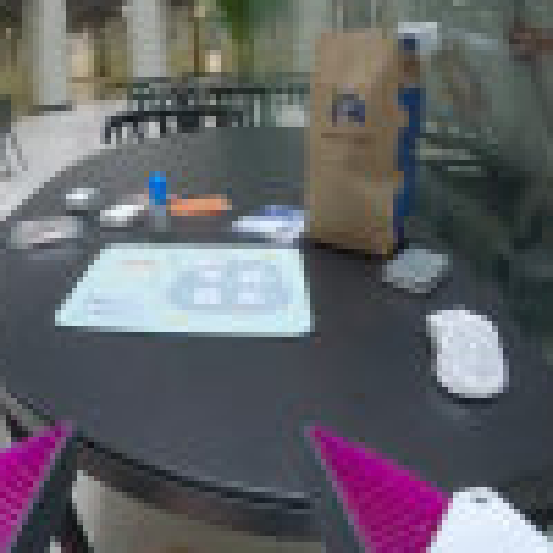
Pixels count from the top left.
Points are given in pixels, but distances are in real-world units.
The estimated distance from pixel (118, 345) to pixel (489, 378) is 13.2 inches.
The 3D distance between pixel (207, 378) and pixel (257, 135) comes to 48.2 inches.
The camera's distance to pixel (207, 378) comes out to 15.7 inches.
